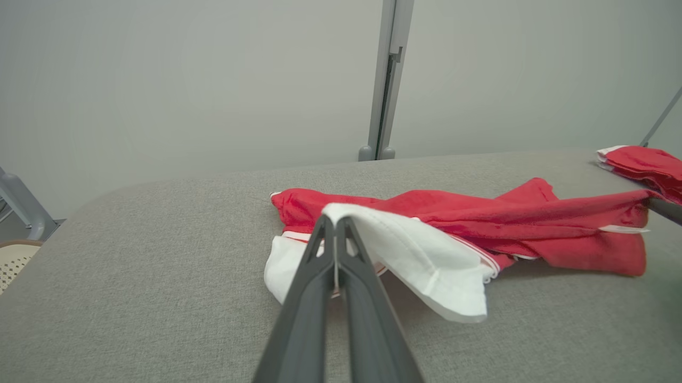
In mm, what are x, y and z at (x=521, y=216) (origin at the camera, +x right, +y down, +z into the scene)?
(169, 12, 240)

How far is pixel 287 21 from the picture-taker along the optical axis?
548 mm

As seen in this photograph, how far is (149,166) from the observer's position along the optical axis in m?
0.701

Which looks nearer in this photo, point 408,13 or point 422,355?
point 422,355

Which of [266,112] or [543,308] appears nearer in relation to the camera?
[543,308]

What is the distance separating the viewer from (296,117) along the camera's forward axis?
0.681 metres

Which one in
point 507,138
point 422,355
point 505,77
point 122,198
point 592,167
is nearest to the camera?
point 422,355

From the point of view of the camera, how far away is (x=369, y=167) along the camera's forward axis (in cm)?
43.6

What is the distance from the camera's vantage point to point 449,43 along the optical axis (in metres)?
0.618

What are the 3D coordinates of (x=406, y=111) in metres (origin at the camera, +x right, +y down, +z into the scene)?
(0.182, -0.251, 0.715)

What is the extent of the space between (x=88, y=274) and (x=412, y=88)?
2.349ft

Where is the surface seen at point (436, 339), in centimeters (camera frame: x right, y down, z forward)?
(7.8, 11.1, 21.0)

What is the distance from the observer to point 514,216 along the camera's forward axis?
239mm

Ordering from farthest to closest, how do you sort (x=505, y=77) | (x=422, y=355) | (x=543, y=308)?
(x=505, y=77) > (x=543, y=308) > (x=422, y=355)

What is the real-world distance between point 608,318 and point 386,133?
618 millimetres

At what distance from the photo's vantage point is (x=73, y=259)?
0.276m

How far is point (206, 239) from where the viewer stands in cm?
29.3

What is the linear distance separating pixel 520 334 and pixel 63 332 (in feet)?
1.276

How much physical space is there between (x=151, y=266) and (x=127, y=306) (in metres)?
0.045

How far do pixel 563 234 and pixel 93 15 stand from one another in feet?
2.754

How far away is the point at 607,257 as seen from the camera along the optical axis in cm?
24.8

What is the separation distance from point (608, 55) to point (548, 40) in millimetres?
216
